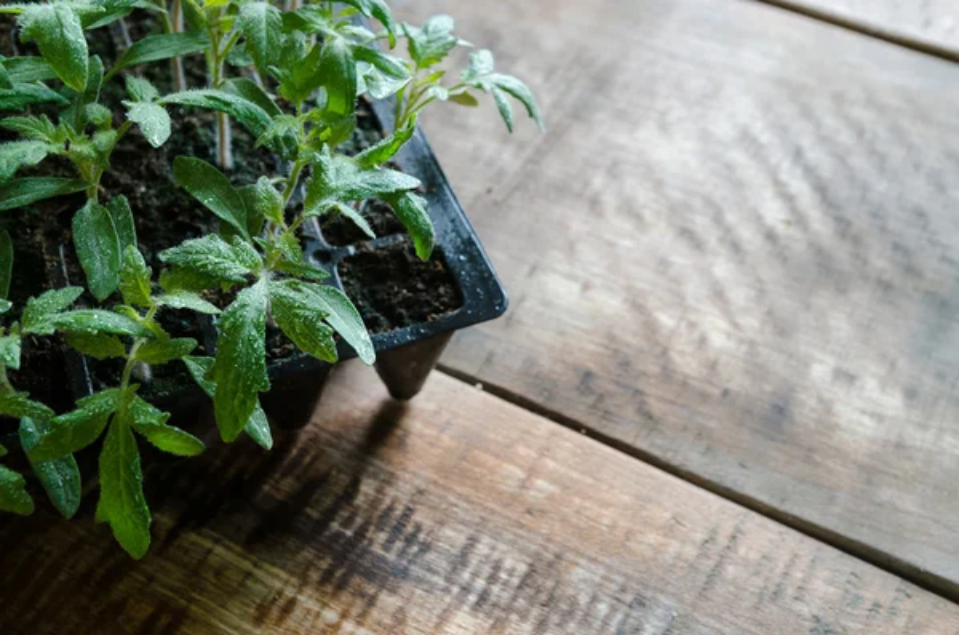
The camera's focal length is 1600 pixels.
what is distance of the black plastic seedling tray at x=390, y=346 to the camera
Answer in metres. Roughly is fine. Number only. 0.57
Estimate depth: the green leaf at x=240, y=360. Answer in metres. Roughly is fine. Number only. 0.48
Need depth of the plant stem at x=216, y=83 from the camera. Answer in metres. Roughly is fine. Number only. 0.57
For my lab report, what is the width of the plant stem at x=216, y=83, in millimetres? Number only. 4
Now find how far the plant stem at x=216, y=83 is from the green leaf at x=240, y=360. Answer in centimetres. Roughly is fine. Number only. 13
